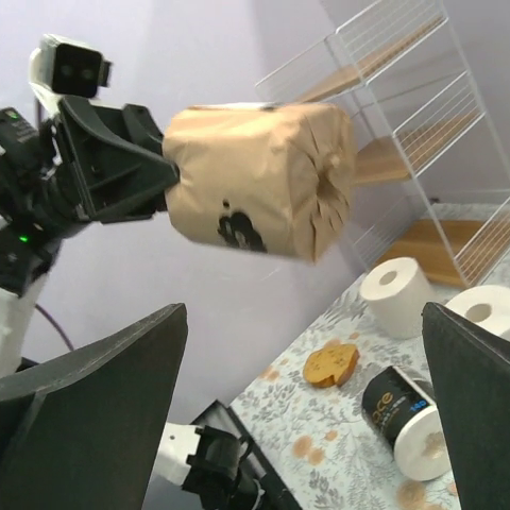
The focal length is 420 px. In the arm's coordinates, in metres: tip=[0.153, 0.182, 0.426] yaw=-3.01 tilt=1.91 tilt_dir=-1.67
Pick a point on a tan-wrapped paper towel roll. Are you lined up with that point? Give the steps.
Tan-wrapped paper towel roll: pixel (268, 172)
Spot straight below the gripper: below the image
Error right in the image: about -0.010 m
Error up in the image: about 0.127 m
Image right, in the arm's axes = (cos(yaw), sin(yaw)) = (cos(-3.01), sin(-3.01)) = (-0.991, -0.131)
Image up, in the arm's axes = (-sin(yaw), cos(yaw)) = (0.131, -0.991)
Move = error right * image right + error up * image up = -0.010 * (-0.991, -0.131) + 0.127 * (0.131, -0.991) = (0.027, -0.125) m
New position = tip + move = (0.153, 0.182) + (0.027, -0.125) = (0.180, 0.057) m
Length of the move = sqrt(0.027^2 + (-0.125)^2) = 0.128 m
Lined up (within 0.02 m)? 0.128 >= 0.02, so no
